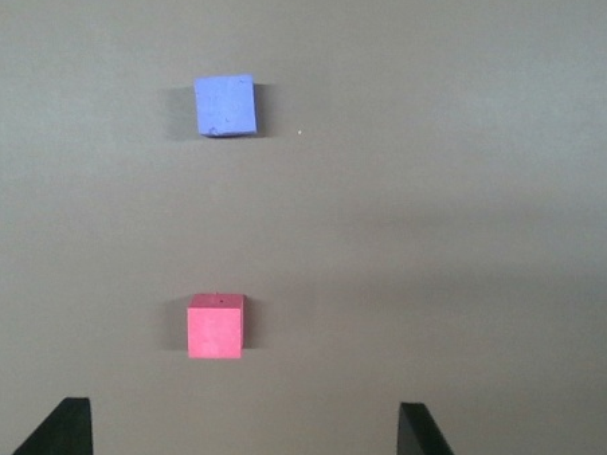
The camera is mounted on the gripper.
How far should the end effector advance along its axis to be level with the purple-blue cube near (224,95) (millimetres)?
Something like 402 mm.
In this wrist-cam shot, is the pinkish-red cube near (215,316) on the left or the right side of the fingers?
The answer is left.
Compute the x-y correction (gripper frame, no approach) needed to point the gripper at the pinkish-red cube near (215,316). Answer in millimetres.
It's 61 mm to the left and 65 mm down in the gripper's frame.
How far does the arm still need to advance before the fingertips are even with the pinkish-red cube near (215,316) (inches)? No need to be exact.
Something like 16 in.
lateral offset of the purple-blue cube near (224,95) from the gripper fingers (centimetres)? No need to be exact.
It comes to 5 cm to the left.
